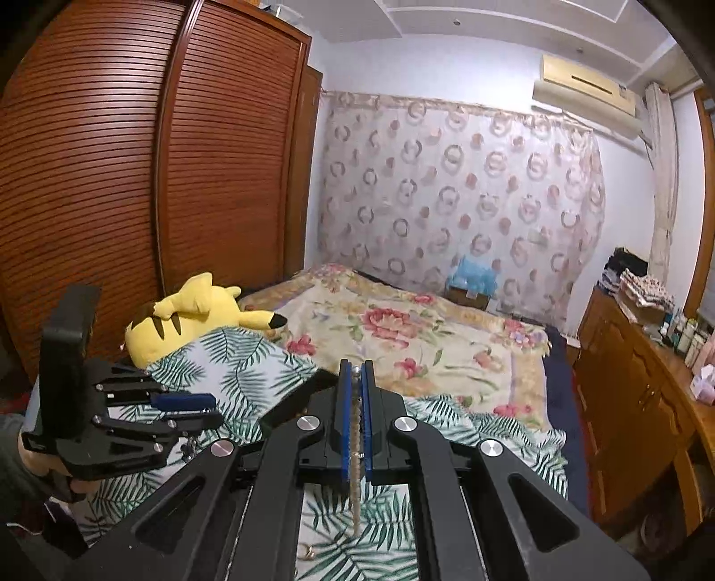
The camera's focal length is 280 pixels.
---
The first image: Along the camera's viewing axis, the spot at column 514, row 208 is 166 centimetres out.
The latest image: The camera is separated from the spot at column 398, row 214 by 207 centimetres.
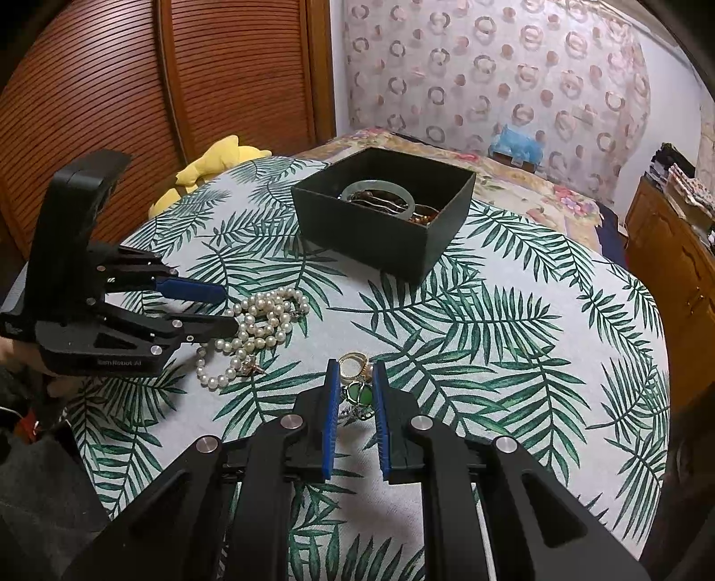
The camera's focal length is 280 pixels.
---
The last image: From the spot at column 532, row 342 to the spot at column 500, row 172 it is 121 centimetres.
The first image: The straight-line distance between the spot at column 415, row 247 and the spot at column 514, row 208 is 84 centimetres.
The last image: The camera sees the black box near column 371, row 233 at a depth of 20 centimetres.
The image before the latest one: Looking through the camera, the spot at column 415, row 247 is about 210 centimetres away.
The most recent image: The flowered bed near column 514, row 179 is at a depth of 101 centimetres.
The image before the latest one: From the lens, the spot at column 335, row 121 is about 201 centimetres away.
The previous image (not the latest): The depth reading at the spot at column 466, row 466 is 6 centimetres.
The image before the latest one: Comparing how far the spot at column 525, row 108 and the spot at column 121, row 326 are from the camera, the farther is the spot at column 525, row 108.
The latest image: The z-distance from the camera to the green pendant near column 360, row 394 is 12 centimetres.
